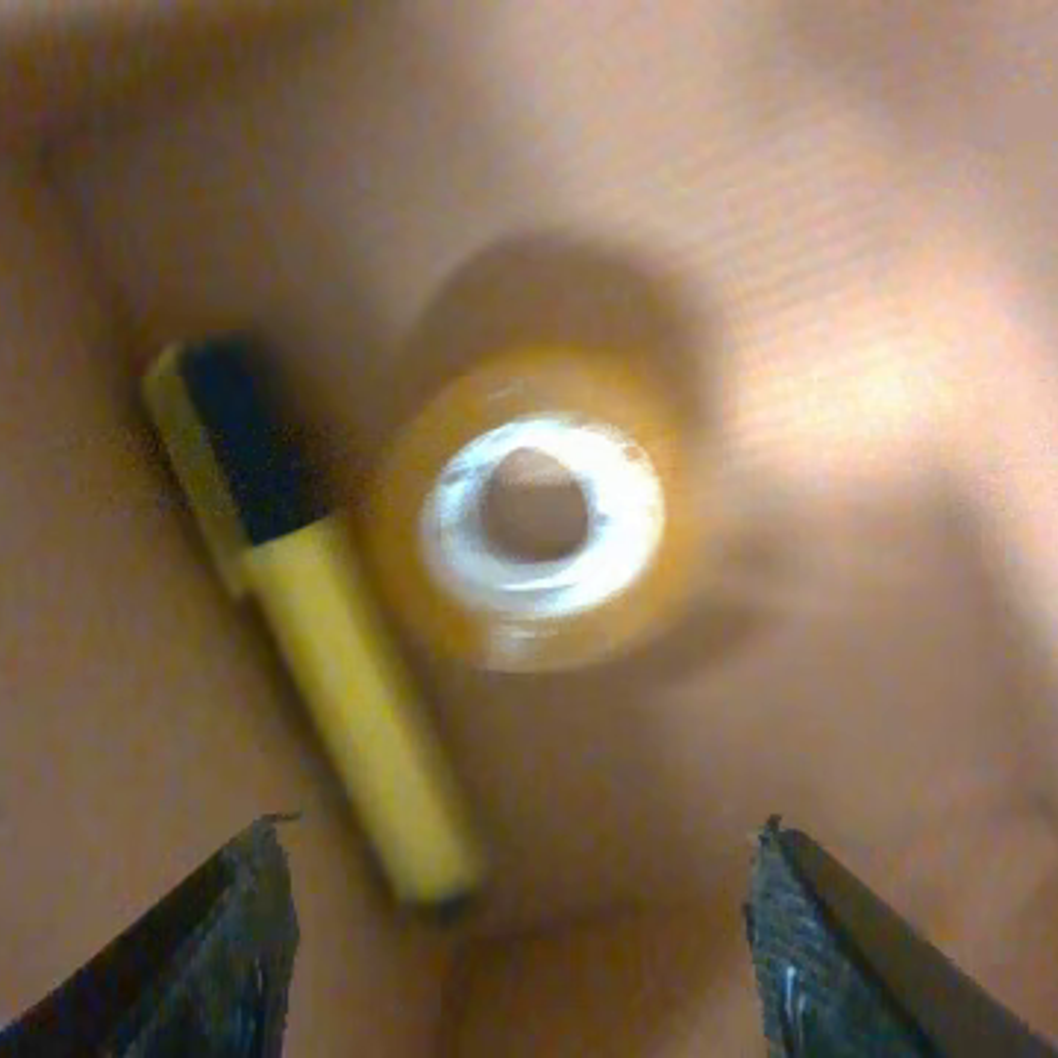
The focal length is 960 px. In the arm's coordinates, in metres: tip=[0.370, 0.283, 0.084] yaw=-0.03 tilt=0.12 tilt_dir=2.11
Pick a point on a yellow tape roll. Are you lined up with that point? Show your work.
Yellow tape roll: at (524, 615)
Where the gripper would land: (556, 580)
Error right in the image ≈ -0.006 m
Error up in the image ≈ -0.006 m
Image right, in the arm's axes = (cos(yaw), sin(yaw)) = (cos(-0.03), sin(-0.03)) = (1.000, -0.030)
Image up, in the arm's axes = (-sin(yaw), cos(yaw)) = (0.030, 1.000)
Move = error right * image right + error up * image up = -0.006 * (1.000, -0.030) + (-0.006) * (0.030, 1.000) = (-0.006, -0.006) m
Goal = tip + move = (0.370, 0.283) + (-0.006, -0.006) = (0.364, 0.277) m
Distance to move = sqrt((-0.006)^2 + (-0.006)^2) = 0.008 m
Lined up (within 0.02 m)? 0.008 < 0.02, so yes
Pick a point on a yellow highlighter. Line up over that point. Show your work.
Yellow highlighter: at (277, 539)
Where the gripper would land: (556, 580)
Error right in the image ≈ -0.049 m
Error up in the image ≈ 0.008 m
Image right, in the arm's axes = (cos(yaw), sin(yaw)) = (cos(-0.03), sin(-0.03)) = (1.000, -0.030)
Image up, in the arm's axes = (-sin(yaw), cos(yaw)) = (0.030, 1.000)
Move = error right * image right + error up * image up = -0.049 * (1.000, -0.030) + 0.008 * (0.030, 1.000) = (-0.049, 0.009) m
Goal = tip + move = (0.370, 0.283) + (-0.049, 0.009) = (0.321, 0.292) m
Distance to move = sqrt((-0.049)^2 + 0.009^2) = 0.050 m
Lined up before the move (within 0.02 m)? 0.050 >= 0.02, so no
